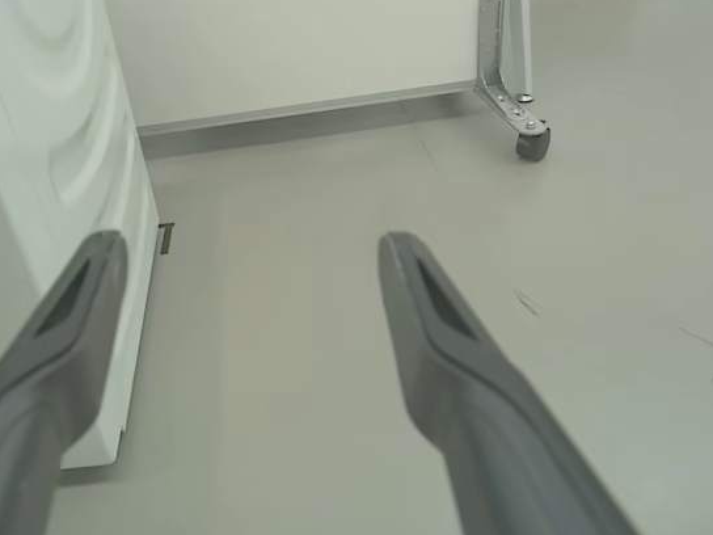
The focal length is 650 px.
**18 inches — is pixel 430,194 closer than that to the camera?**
nope

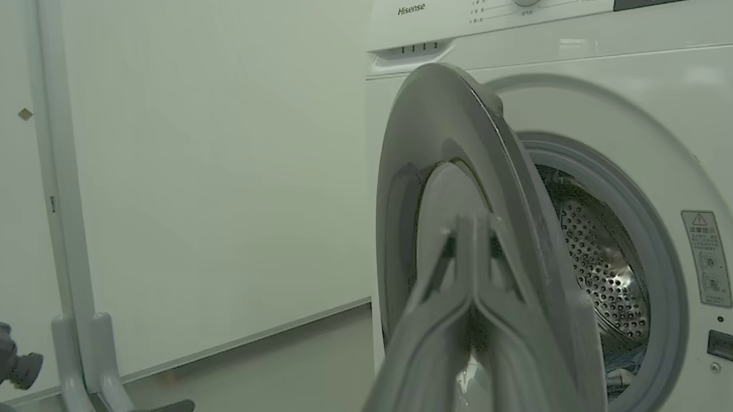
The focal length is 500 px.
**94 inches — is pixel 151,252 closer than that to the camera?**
yep

